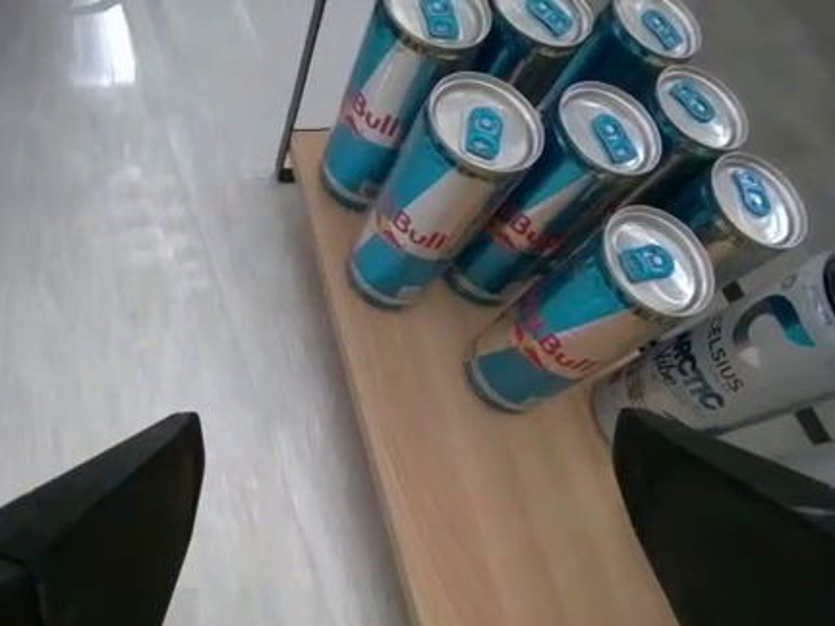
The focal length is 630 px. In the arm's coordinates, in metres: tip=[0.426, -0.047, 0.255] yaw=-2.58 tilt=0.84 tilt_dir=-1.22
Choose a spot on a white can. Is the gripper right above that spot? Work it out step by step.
White can: at (830, 331)
Going straight down, the gripper lands at: (257, 590)
Offset right in the image ≈ 0.198 m
Offset up in the image ≈ 0.081 m
Image right, in the arm's axes = (cos(yaw), sin(yaw)) = (cos(-2.58), sin(-2.58)) = (-0.846, -0.533)
Image up, in the arm's axes = (-sin(yaw), cos(yaw)) = (0.533, -0.846)
Move = offset right × image right + offset up × image up = 0.198 × (-0.846, -0.533) + 0.081 × (0.533, -0.846) = (-0.124, -0.174) m
New position = tip + move = (0.426, -0.047) + (-0.124, -0.174) = (0.302, -0.221) m
Length of the move = √((-0.124)² + (-0.174)²) = 0.214 m
Lined up (within 0.02 m)? 0.214 ≥ 0.02, so no
